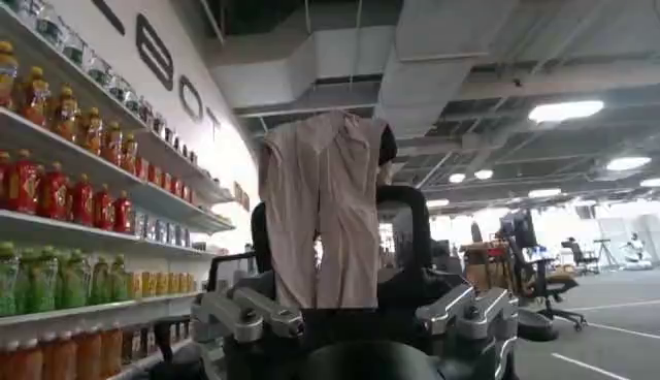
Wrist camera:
**What depth does the camera see the spot at (309,182) at, in cm? No need to be exact. Return JSON.**
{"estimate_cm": 82}

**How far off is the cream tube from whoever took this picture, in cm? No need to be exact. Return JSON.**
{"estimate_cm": null}

**Where in the image do you see a beige cloth, and how far from the camera (in cm)? Return JSON.**
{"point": [322, 208], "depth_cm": 80}

